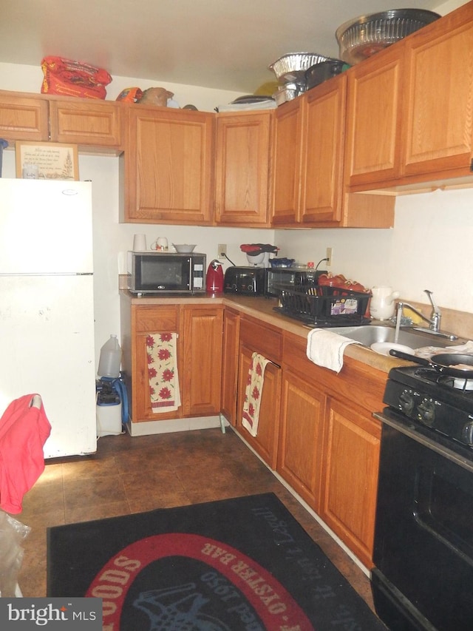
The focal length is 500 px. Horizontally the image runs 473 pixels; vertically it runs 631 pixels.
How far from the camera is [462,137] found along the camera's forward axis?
67.3 inches

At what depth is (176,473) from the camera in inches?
109

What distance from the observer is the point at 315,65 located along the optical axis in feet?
8.62

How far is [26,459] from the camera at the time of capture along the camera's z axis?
1.17 meters

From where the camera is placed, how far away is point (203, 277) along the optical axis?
3.40 metres

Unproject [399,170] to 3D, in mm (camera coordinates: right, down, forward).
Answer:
(659, -585, 2016)

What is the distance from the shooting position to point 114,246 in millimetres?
3580

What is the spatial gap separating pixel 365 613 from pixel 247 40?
282cm

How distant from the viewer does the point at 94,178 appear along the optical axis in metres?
3.48

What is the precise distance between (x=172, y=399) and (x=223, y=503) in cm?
95

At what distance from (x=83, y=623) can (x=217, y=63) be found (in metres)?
3.04

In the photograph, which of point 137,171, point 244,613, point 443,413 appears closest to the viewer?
point 443,413

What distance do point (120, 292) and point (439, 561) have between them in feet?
8.97

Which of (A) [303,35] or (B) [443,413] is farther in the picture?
(A) [303,35]

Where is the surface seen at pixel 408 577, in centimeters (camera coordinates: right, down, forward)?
(53, 81, 154)

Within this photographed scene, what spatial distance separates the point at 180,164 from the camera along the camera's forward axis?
10.9 ft

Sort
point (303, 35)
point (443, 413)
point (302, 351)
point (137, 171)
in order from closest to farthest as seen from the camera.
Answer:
point (443, 413) → point (302, 351) → point (303, 35) → point (137, 171)

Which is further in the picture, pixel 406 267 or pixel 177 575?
pixel 406 267

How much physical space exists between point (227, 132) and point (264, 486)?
2.24 m

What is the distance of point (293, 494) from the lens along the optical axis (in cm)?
251

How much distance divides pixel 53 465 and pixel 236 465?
1044mm

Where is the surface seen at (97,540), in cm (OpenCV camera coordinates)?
(-60, 96, 213)

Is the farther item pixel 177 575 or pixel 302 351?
pixel 302 351
